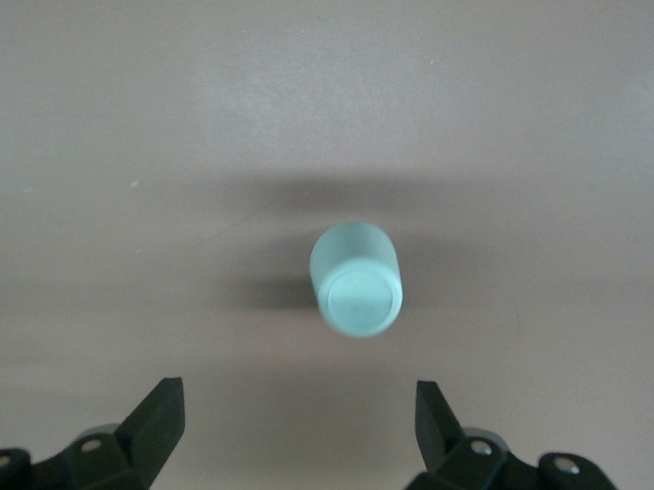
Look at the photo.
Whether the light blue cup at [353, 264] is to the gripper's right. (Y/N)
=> Y.
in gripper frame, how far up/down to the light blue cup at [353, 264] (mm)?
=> Up 37mm.
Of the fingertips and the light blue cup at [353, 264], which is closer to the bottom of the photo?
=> The fingertips.
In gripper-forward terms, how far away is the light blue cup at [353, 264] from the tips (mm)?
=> 97mm.
